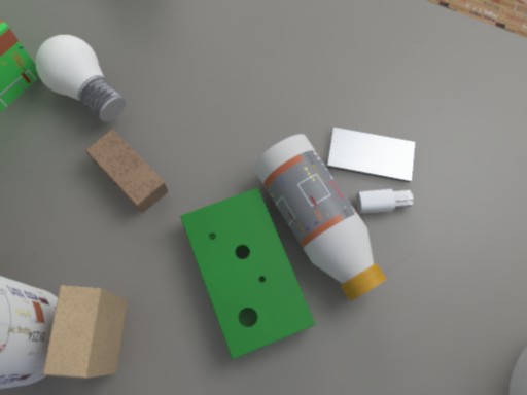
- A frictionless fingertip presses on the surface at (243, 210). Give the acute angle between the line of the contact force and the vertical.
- 0 deg
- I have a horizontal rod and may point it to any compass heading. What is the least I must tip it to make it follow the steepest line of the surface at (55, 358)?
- 0 deg
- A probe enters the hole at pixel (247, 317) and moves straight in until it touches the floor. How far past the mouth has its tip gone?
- 15 mm
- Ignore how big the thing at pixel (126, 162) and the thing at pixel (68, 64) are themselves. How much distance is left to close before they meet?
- 11 mm
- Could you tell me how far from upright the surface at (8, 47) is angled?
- 0 deg
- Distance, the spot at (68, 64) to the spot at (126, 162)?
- 86 mm
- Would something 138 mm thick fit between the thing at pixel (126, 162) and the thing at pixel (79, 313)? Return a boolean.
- false
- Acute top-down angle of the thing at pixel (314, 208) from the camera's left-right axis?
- 59 deg
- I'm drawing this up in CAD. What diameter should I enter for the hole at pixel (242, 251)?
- 11 mm
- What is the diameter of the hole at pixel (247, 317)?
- 13 mm
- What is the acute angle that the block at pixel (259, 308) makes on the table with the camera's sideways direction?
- 68 deg
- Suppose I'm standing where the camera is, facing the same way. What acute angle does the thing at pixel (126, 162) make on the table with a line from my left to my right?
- 46 deg
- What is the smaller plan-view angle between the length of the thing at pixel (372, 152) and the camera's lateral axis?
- 10 deg
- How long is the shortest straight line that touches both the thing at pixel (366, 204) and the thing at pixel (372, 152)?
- 11 mm
